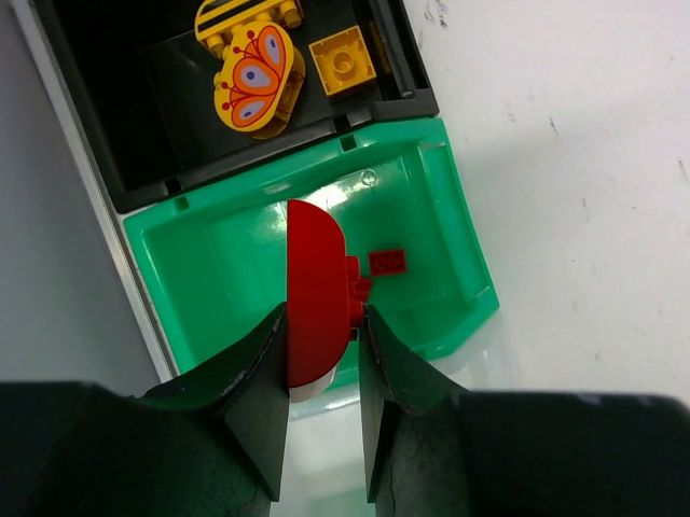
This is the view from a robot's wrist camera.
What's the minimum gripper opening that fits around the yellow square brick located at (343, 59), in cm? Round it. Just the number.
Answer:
3
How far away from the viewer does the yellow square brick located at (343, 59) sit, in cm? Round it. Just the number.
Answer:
26
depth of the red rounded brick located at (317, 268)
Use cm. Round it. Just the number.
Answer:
14
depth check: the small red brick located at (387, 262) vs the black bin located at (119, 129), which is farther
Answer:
small red brick
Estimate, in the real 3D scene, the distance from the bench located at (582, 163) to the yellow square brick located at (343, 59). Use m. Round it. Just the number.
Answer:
0.17
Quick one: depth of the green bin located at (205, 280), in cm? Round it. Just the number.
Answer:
27
